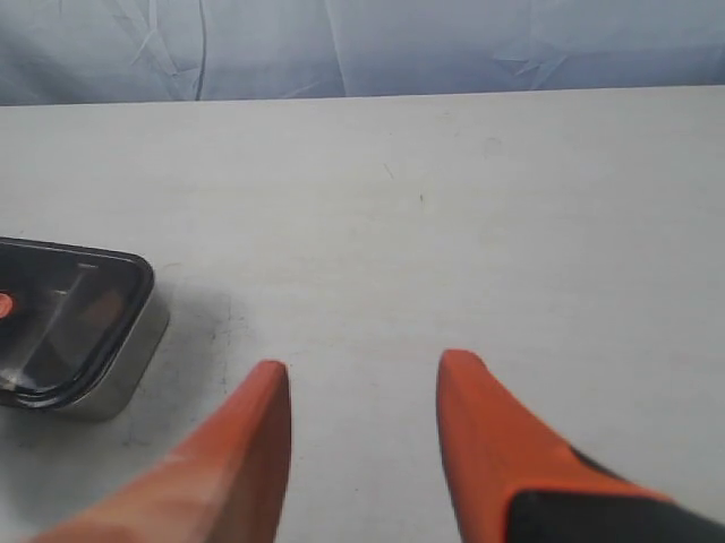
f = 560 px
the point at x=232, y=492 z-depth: 0.08 metres
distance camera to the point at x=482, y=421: 0.09 metres
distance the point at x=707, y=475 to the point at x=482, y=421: 0.42 metres
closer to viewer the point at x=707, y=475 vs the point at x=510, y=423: The point at x=510, y=423
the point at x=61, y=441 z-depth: 0.48 metres
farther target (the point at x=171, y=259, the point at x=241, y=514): The point at x=171, y=259
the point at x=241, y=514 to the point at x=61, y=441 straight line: 0.49 metres
